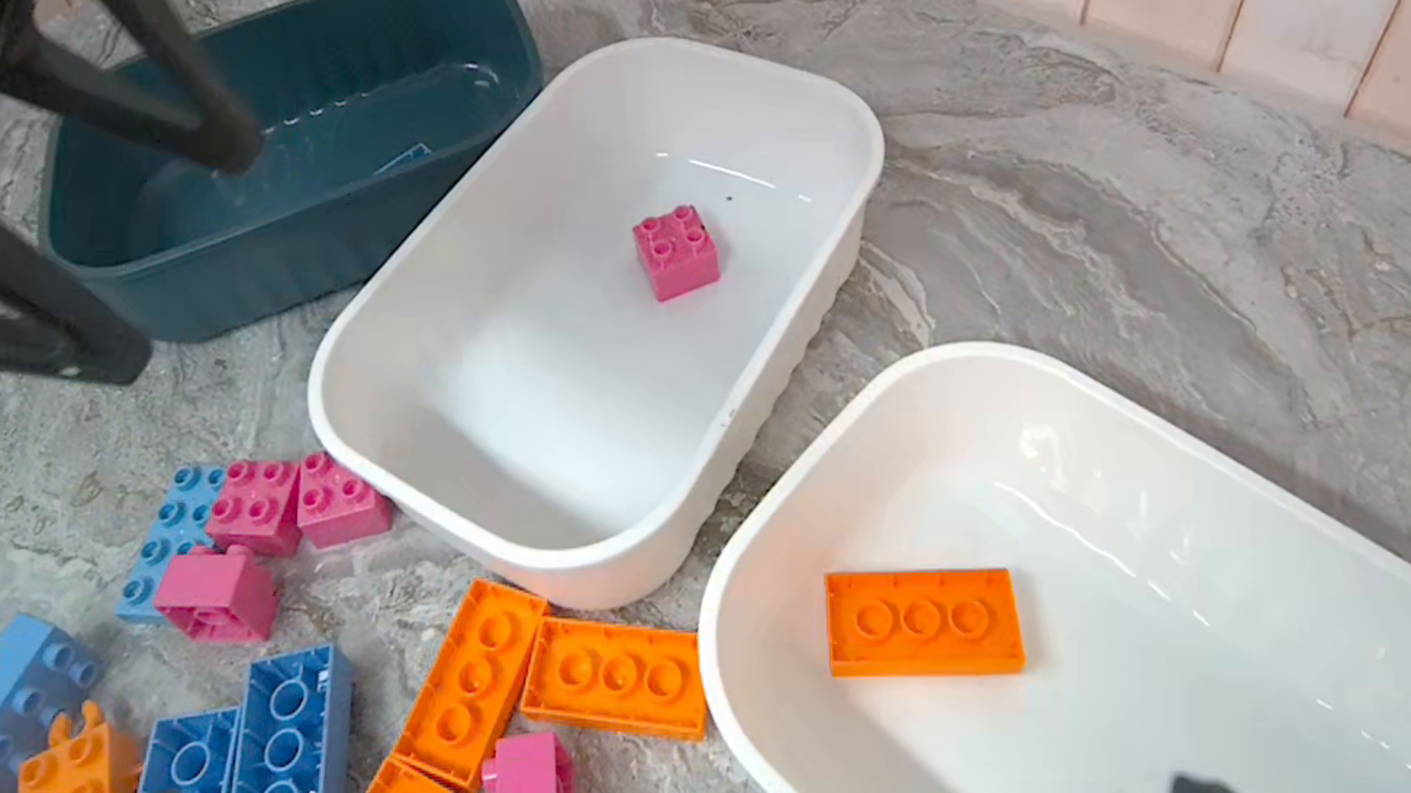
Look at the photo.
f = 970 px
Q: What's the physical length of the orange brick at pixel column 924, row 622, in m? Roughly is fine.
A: 0.07 meters.
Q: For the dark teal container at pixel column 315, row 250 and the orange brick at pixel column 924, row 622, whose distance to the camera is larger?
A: The dark teal container.
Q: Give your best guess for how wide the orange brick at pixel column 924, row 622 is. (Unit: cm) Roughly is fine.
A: 3 centimeters.
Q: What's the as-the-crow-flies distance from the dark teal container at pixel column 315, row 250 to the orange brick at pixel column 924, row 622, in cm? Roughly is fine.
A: 31 centimeters.
